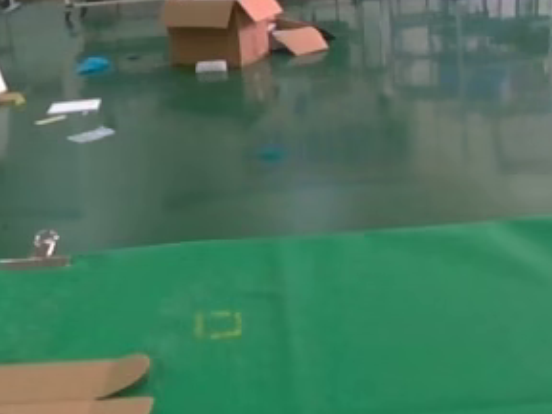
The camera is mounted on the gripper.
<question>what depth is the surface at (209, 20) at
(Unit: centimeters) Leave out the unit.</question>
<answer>427.1</answer>
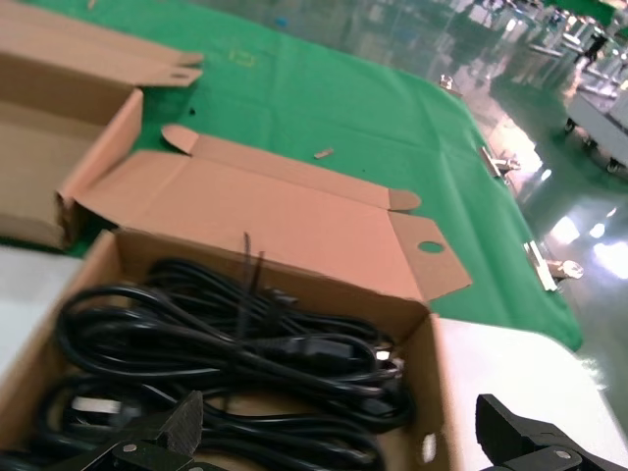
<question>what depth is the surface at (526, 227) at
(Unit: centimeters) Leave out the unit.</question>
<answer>53.3</answer>
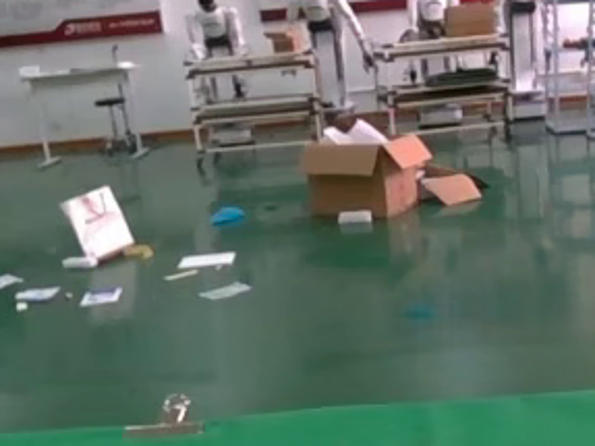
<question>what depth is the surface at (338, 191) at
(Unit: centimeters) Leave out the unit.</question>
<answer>450.3</answer>
